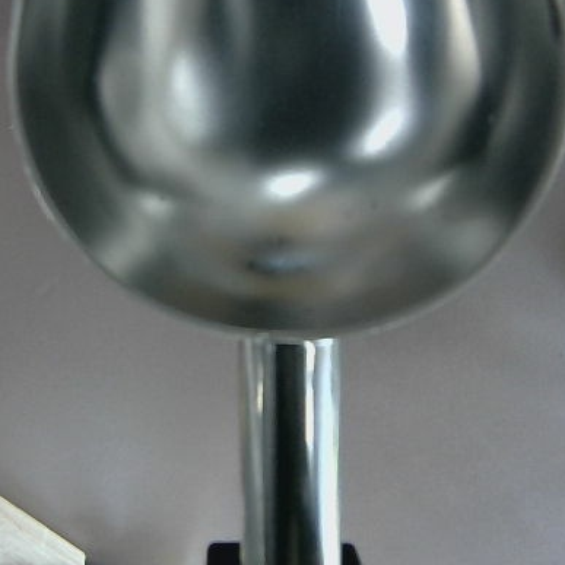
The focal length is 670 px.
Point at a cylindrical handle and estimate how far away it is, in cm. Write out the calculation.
Location: (288, 378)
Endpoints: (244, 451), (337, 451)
Apparent span = 337 - 244 = 93 px
Real span ≈ 1.6 cm
Distance = focal length × real span / apparent span = 670 × 1.6 / 93 = 11.5 cm
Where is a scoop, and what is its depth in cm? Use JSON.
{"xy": [295, 76], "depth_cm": 12.9}
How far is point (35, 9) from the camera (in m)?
0.152
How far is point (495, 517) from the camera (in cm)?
54.0
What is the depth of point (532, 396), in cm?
45.8
